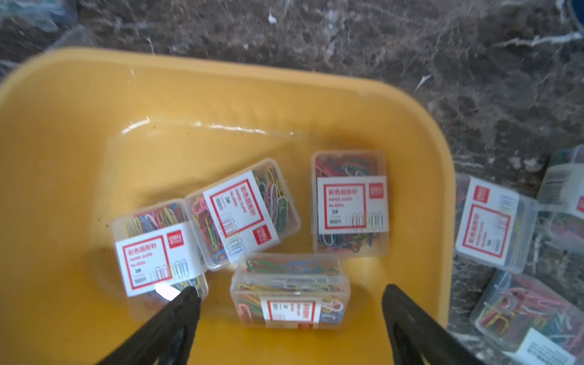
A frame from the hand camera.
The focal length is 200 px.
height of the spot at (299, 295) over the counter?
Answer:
about 47 mm
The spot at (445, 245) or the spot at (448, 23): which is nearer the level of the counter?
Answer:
the spot at (448, 23)
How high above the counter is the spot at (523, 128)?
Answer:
about 0 mm
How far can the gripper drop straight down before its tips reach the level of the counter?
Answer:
about 71 mm
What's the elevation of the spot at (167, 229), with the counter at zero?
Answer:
about 30 mm
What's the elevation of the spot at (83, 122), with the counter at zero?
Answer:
about 29 mm
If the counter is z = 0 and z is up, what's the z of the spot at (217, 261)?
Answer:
about 30 mm
